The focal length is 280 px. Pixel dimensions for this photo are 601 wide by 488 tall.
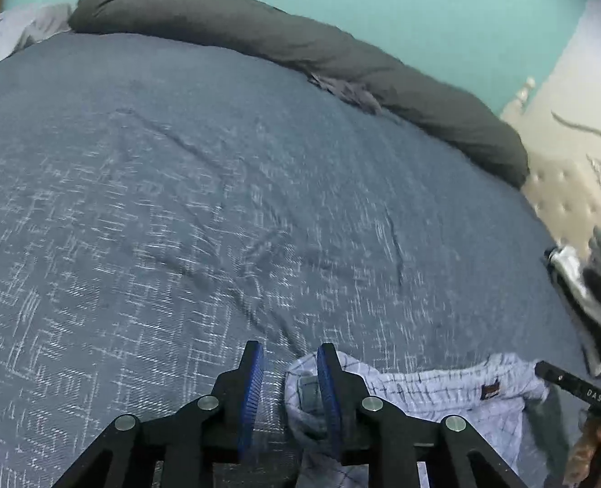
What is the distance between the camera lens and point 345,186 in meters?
0.324

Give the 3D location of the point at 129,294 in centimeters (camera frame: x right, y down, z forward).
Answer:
(-10.0, 2.7, 14.0)

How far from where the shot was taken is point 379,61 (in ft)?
2.456

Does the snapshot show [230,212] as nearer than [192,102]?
Yes

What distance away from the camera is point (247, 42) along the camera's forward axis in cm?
61.0

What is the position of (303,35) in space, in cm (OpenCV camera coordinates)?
(1.5, -60.8, 64.5)

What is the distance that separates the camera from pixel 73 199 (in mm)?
157

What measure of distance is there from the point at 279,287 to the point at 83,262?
13.4 centimetres

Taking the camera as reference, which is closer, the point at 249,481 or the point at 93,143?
the point at 249,481

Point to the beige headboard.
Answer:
(582, 184)

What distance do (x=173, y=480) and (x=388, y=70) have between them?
0.992 metres

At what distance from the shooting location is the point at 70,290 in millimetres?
121

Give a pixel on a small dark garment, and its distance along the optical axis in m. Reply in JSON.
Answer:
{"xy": [346, 88], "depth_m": 0.668}

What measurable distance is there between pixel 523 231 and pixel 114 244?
91.7cm

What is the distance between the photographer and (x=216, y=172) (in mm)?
240

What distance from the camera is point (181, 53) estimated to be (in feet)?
1.607

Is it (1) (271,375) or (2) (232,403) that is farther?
(1) (271,375)

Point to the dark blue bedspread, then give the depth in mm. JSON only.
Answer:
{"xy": [197, 219], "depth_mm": 197}

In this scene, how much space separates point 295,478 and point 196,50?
0.774 m

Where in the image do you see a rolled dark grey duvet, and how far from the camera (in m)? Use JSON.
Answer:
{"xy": [288, 52], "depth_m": 0.644}

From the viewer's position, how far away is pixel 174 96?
1.057 ft
